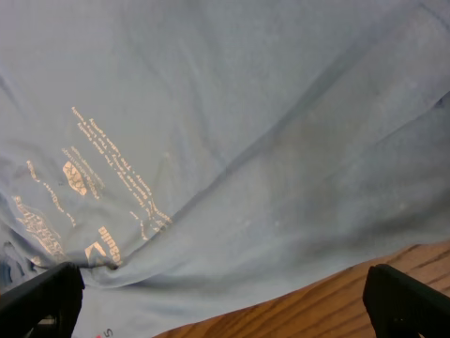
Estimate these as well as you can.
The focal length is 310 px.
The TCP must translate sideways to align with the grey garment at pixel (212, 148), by 0.9cm to the left.
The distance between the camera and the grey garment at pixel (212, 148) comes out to 22.2cm.
